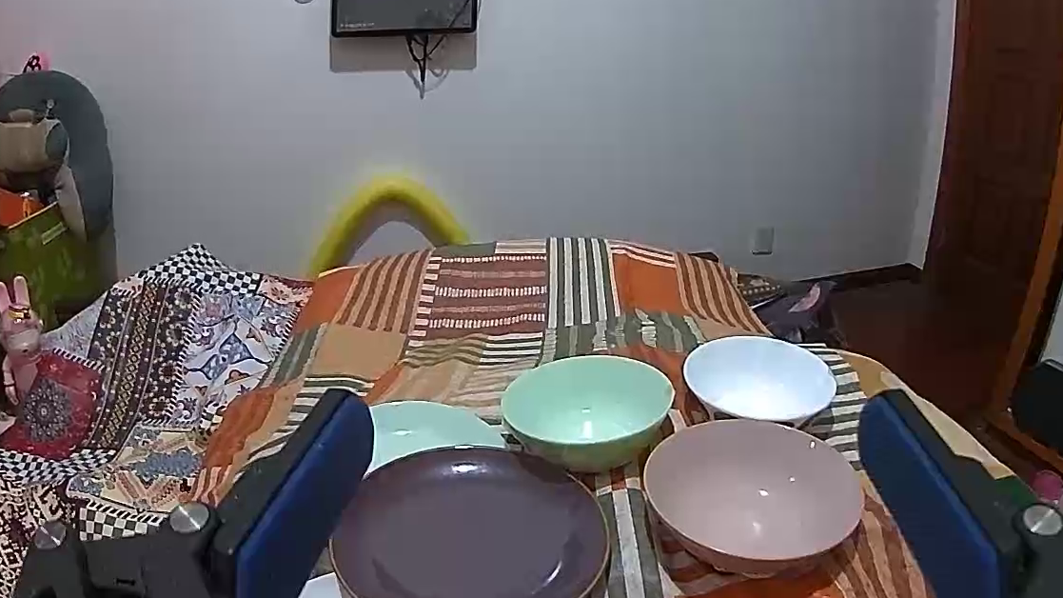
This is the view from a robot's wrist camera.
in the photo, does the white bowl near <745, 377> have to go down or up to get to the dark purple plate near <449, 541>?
down
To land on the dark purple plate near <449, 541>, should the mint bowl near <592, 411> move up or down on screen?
down
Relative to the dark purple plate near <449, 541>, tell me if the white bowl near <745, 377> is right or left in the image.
right
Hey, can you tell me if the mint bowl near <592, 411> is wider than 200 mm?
No.
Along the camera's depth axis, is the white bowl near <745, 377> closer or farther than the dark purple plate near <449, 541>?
farther
